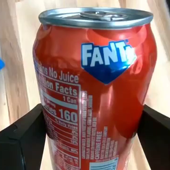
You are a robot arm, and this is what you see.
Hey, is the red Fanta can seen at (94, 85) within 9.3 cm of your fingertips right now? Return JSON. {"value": true}
